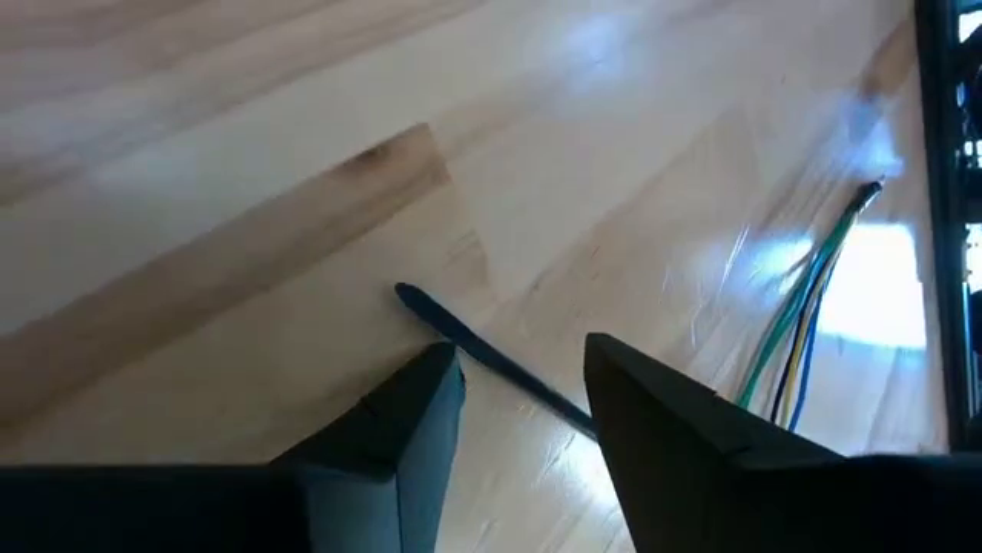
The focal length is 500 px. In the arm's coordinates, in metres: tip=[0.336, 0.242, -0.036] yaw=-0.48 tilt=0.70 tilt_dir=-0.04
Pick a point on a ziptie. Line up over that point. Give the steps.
Ziptie: at (493, 358)
Where the gripper would land: (530, 360)
Gap right in the picture ≈ -0.010 m
Gap up in the picture ≈ 0.003 m
Picture right, in the arm's axes = (cos(yaw), sin(yaw)) = (cos(-0.48), sin(-0.48)) = (0.887, -0.462)
Picture up, in the arm's axes = (-sin(yaw), cos(yaw)) = (0.462, 0.887)
Move = gap right · picture right + gap up · picture up = -0.010 · (0.887, -0.462) + 0.003 · (0.462, 0.887) = (-0.007, 0.007) m
Target = tip + move = (0.336, 0.242) + (-0.007, 0.007) = (0.329, 0.249) m
Length of the move = √((-0.007)² + 0.007²) = 0.010 m
Lined up to begin with (within 0.02 m)? 0.010 < 0.02, so yes
